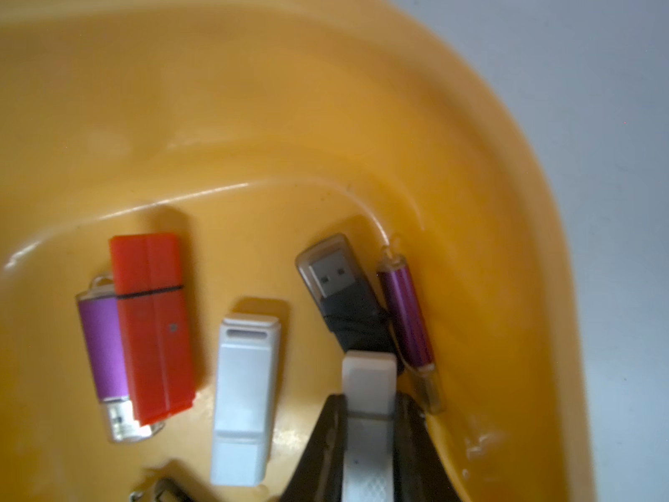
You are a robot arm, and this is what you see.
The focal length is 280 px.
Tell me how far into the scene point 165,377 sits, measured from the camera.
Roughly 9.3 centimeters.
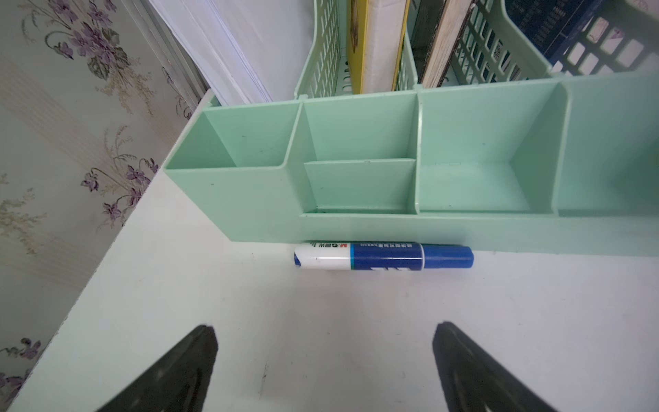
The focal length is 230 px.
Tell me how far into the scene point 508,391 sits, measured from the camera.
Roughly 6.1 centimeters.
